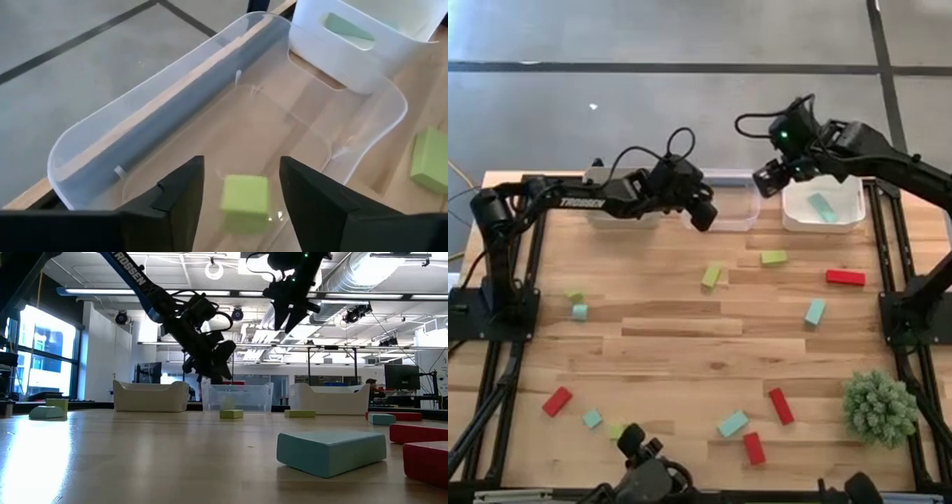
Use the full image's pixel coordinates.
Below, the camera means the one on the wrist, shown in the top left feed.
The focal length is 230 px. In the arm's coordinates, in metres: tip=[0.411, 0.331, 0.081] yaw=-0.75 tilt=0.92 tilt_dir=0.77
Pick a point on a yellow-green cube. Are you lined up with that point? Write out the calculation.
Yellow-green cube: pixel (245, 196)
Going straight down, the gripper lands at: (234, 200)
Gap right in the image ≈ 0.009 m
Gap up in the image ≈ 0.003 m
Image right, in the arm's axes = (cos(yaw), sin(yaw)) = (cos(-0.75), sin(-0.75)) = (0.732, -0.682)
Image up, in the arm's axes = (-sin(yaw), cos(yaw)) = (0.682, 0.732)
Move = gap right * image right + gap up * image up = 0.009 * (0.732, -0.682) + 0.003 * (0.682, 0.732) = (0.009, -0.004) m
Target = tip + move = (0.411, 0.331) + (0.009, -0.004) = (0.420, 0.327) m
Distance to move = sqrt(0.009^2 + (-0.004)^2) = 0.010 m
Lined up (within 0.02 m)? 0.010 < 0.02, so yes
